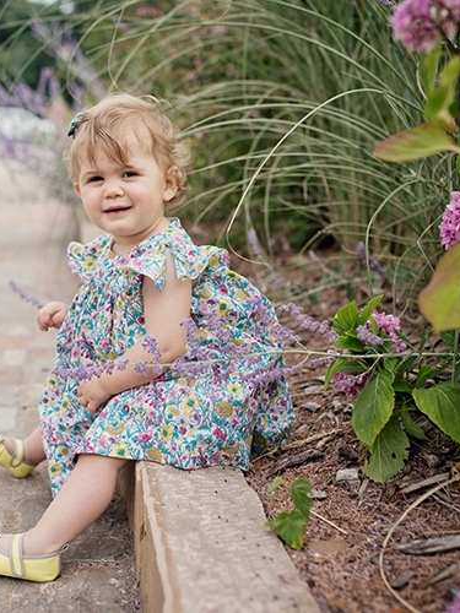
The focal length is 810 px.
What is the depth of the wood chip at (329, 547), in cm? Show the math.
Endpoints: (307, 548), (346, 546)
Real span ≈ 6.7 cm
Apparent span = sqrt((346 - 307)^2 + (548 - 546)^2) = 39 px
Depth = focal length * real span / apparent span = 810 * 6.7 / 39 = 139.2 cm
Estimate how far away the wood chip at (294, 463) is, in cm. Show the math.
Endpoints: (266, 476), (323, 452)
Real span ≈ 13.2 cm
Apparent span = sqrt((323 - 266)^2 + (476 - 452)^2) = 62 px
Depth = focal length * real span / apparent span = 810 * 13.2 / 62 = 172.5 cm
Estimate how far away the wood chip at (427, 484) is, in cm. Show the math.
Endpoints: (398, 492), (450, 474)
Real span ≈ 10.1 cm
Apparent span = sqrt((450 - 398)^2 + (492 - 474)^2) = 55 px
Depth = focal length * real span / apparent span = 810 * 10.1 / 55 = 148.7 cm
